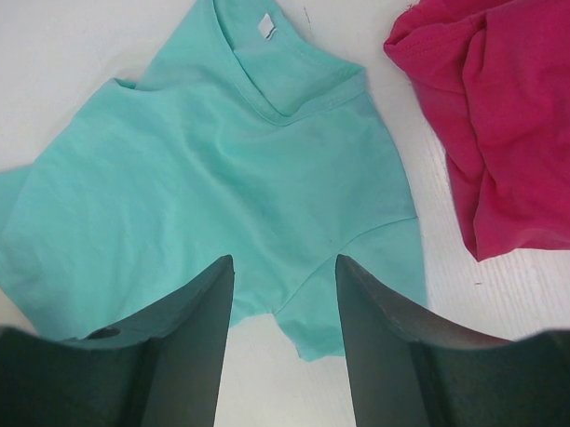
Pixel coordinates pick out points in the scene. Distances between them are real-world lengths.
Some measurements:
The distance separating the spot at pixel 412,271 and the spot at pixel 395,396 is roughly 28.1 centimetres.
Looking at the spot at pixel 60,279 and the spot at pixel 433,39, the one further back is the spot at pixel 60,279.
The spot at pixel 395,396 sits 6.9 centimetres from the camera.
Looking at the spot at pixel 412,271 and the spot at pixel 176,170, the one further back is the spot at pixel 176,170.
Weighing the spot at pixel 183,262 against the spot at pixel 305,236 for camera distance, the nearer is the spot at pixel 305,236.
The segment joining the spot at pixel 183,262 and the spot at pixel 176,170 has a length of 10.4 centimetres.
